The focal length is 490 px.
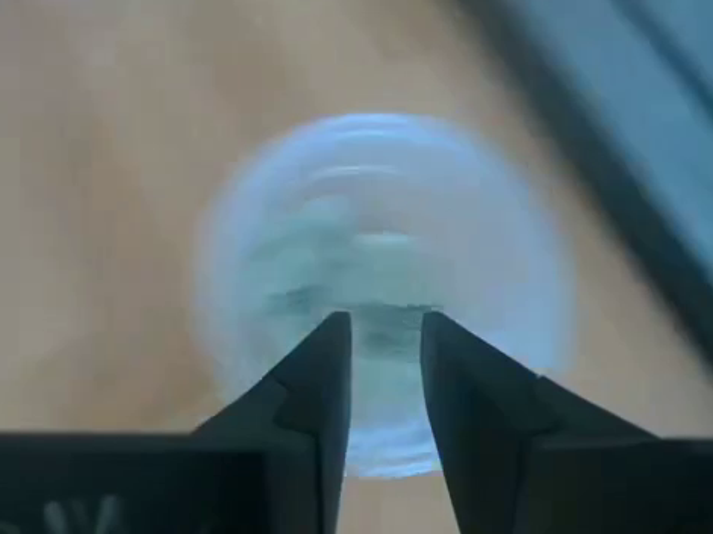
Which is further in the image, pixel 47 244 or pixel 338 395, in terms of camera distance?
pixel 47 244

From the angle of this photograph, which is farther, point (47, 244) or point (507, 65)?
point (507, 65)

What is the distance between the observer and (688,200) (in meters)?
0.263

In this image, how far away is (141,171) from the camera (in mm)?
219

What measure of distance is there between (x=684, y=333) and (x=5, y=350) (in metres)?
0.314

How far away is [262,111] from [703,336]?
24.5 cm

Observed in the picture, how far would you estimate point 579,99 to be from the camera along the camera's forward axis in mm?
260

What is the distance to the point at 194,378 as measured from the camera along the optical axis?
0.669 feet

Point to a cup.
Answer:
(380, 280)

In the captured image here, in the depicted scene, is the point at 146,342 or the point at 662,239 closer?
the point at 146,342

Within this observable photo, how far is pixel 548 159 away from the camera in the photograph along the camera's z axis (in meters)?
0.263

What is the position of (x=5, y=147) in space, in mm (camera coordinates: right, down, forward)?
(-156, -53, 209)

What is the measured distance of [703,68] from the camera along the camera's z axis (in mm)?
297

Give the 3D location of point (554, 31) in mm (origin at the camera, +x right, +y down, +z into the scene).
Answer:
(109, -130, 273)

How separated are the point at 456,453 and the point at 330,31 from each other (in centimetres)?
23.2

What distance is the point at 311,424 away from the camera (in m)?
0.061

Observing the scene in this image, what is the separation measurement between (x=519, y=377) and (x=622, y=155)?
0.739 feet

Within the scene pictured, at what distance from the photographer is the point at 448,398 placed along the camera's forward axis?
3.46 inches
